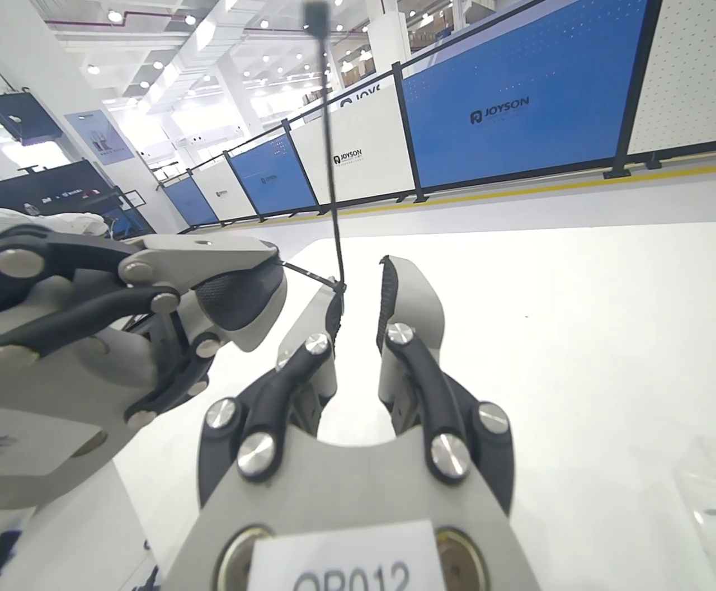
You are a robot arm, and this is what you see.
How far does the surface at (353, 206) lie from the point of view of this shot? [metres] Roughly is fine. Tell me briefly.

Looks like 3.0 m.

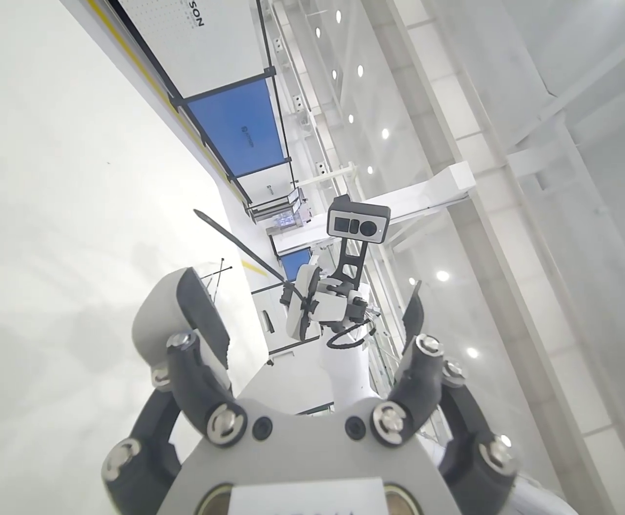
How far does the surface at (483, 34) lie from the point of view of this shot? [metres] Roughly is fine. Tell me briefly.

Looks like 3.5 m.

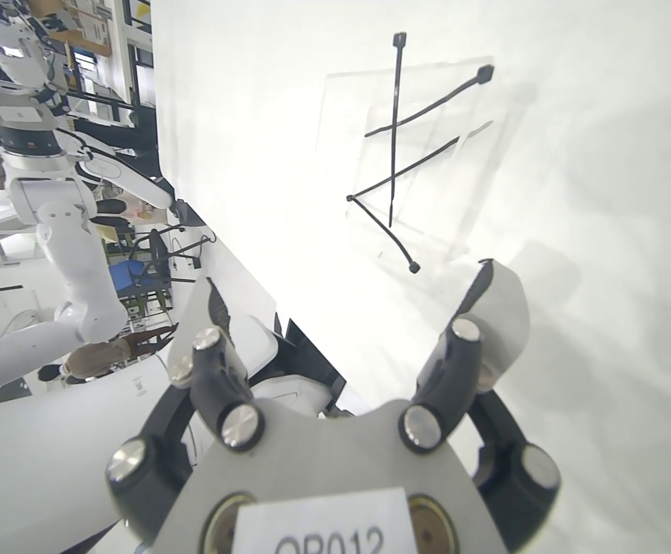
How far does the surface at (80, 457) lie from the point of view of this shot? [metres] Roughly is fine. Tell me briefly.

Looks like 0.3 m.

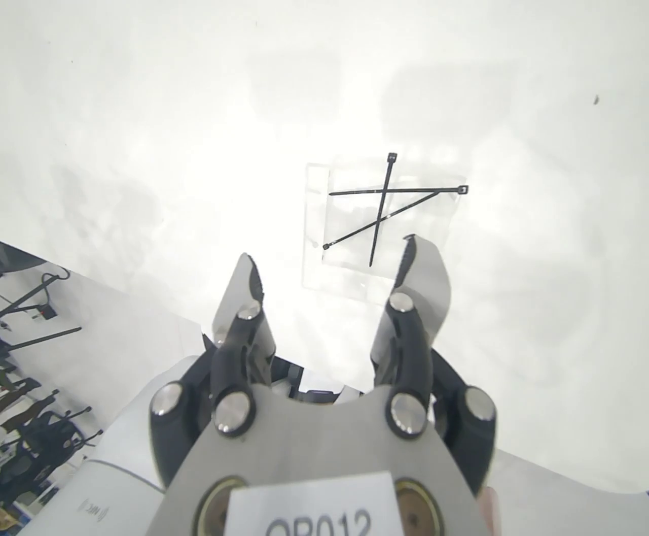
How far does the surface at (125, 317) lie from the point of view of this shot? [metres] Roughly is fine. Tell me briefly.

Looks like 1.7 m.

